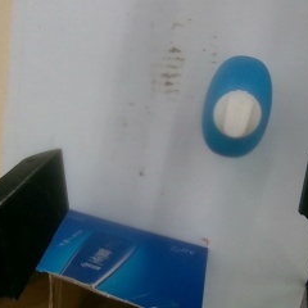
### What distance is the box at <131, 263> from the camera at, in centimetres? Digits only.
32.9

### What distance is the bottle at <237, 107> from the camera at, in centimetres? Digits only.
19.0

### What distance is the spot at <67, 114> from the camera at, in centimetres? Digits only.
43.0

